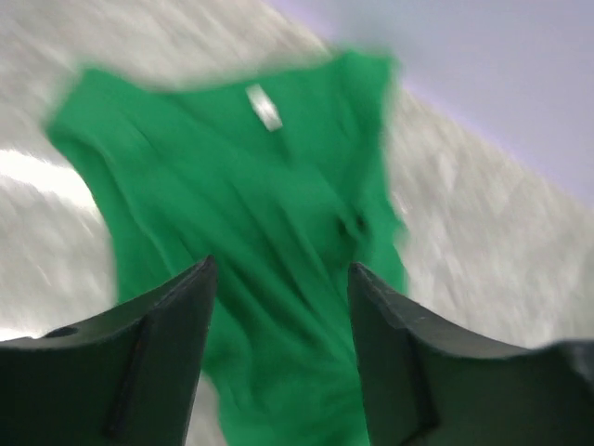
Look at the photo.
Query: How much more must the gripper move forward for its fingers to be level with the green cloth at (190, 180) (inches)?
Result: 3.7 inches
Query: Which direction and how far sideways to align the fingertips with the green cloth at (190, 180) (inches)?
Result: Left: 2.6 inches
